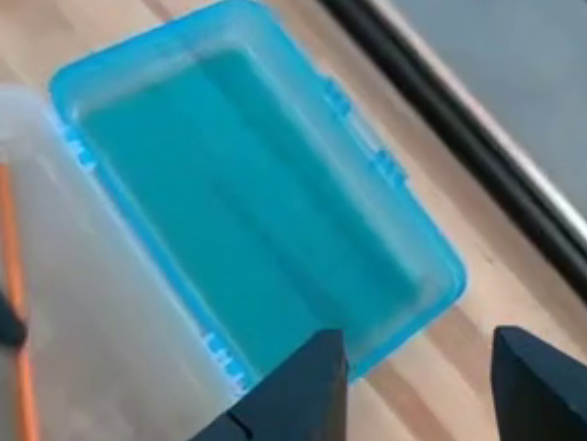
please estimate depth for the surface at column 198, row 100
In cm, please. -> 39.1 cm
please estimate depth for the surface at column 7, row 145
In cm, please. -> 35.4 cm
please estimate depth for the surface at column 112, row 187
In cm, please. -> 36.1 cm
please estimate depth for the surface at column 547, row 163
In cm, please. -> 157.4 cm
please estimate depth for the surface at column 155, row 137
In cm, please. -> 37.8 cm
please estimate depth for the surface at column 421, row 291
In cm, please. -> 37.4 cm
